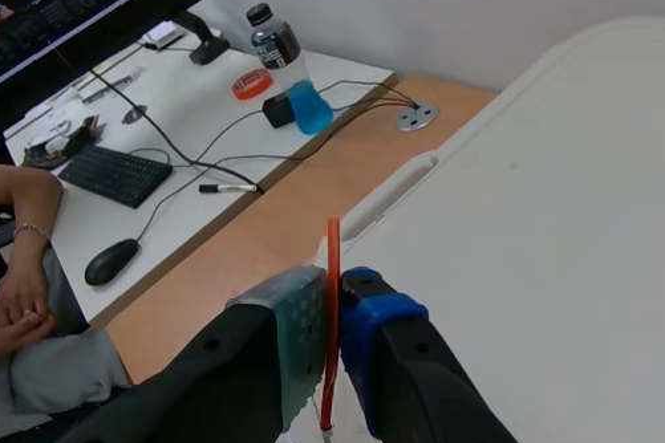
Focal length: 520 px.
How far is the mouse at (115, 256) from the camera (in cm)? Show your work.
Actual span ≈ 10.4 cm
Edge pixels: (88, 284), (133, 239)
Span in the image = √((133 - 88)² + (284 - 239)²) = 64 px
Depth = focal length × actual span / span in the image = 520 × 10.4 / 64 = 84.5 cm
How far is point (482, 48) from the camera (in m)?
0.79
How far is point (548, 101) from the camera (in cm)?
41.5
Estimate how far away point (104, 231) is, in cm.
98.9
